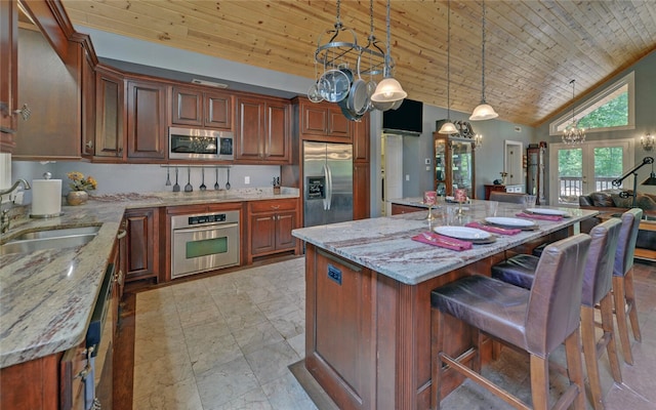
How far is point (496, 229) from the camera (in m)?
1.752
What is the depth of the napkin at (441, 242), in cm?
147.5
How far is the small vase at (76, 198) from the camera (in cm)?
280.8
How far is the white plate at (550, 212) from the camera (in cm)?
236.5
